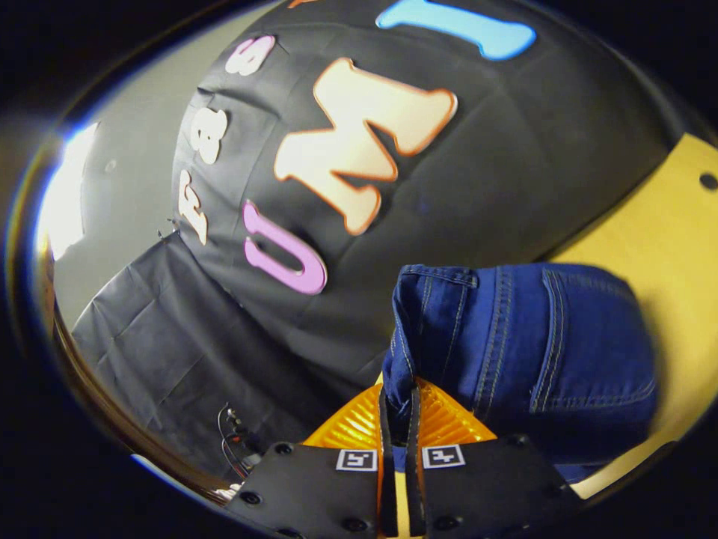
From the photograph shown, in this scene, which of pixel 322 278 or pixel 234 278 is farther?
pixel 234 278

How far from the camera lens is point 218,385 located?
743 mm

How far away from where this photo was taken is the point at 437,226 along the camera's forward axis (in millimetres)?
416

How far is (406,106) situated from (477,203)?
0.750 feet

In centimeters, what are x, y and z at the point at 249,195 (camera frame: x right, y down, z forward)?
(-31.3, -23.1, 59.8)

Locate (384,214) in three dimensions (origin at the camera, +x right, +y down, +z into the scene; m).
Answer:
(0.046, -0.121, 0.452)

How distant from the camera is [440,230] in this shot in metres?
0.419

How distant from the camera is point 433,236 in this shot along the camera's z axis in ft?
1.416

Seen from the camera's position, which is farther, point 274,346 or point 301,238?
point 274,346

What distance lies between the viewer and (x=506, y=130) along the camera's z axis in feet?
0.850

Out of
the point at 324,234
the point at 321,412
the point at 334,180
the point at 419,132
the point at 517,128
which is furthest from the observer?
the point at 321,412

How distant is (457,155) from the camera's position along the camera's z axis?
32.5 cm

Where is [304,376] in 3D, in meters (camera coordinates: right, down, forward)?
(-0.235, 0.483, 0.877)

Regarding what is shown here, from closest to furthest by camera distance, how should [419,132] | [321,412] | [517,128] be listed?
1. [517,128]
2. [419,132]
3. [321,412]

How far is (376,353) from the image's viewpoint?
2.601 feet

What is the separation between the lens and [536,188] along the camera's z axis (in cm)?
28.7

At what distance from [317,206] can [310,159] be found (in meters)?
0.119

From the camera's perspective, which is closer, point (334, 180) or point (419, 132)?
point (419, 132)

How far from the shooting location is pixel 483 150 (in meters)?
0.298

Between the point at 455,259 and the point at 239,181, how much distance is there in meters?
0.619

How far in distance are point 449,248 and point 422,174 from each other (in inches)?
6.52

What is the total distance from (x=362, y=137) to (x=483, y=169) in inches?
8.84

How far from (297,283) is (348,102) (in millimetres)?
541
